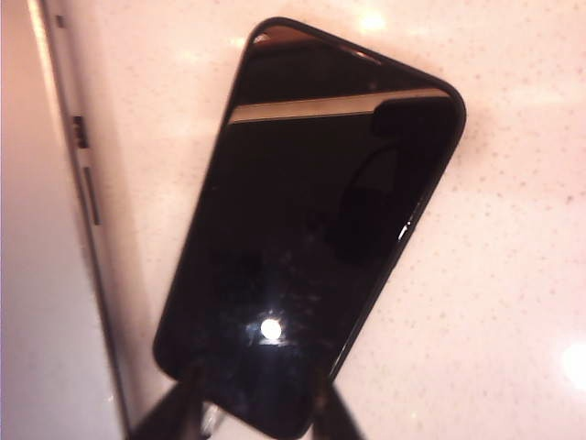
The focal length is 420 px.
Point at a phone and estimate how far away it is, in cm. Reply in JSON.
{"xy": [339, 137], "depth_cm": 14.4}
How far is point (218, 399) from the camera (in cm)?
18.7
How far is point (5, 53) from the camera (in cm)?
16.7
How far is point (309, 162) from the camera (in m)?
0.15
